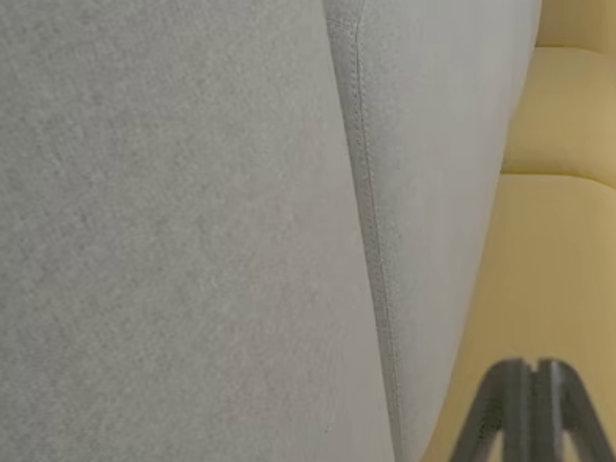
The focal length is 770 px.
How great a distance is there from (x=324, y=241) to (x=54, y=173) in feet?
0.644

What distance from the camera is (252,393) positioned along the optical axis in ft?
0.980

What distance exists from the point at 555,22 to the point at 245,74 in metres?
2.760

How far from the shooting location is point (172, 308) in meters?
0.252

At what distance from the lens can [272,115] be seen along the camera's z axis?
1.085ft

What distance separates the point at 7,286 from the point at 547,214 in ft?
4.783

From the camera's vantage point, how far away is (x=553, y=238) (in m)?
1.446

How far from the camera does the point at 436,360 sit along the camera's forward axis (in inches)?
33.77

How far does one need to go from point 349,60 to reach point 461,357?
0.622 meters

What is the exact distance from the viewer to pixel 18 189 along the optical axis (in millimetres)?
196

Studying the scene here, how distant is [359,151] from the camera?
64.4 centimetres

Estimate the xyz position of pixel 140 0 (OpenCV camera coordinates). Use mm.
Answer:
(-44, -64, 243)

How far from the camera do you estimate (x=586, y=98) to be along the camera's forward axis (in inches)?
87.14

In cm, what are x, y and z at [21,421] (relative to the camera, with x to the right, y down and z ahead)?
(-6.4, 4.4, 19.4)

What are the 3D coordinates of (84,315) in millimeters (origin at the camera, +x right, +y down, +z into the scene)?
(-55, 22, 214)

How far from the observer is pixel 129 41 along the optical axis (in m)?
0.237
